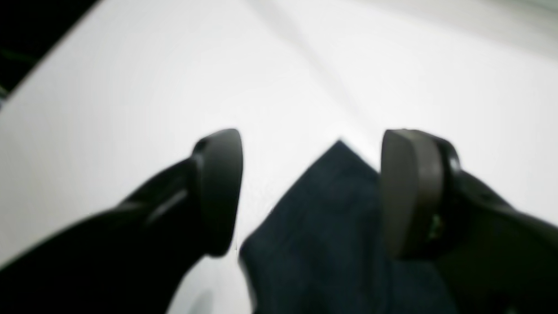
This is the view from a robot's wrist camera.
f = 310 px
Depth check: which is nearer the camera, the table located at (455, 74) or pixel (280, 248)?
pixel (280, 248)
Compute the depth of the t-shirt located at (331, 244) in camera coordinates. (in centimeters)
around 21.0 cm
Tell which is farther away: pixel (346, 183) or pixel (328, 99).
pixel (328, 99)
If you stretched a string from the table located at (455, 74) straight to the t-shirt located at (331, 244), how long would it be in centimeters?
around 20.2 cm
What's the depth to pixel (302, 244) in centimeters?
around 21.2 cm
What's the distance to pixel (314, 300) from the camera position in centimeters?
around 19.4 cm
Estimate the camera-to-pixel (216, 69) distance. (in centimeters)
around 29.5 cm
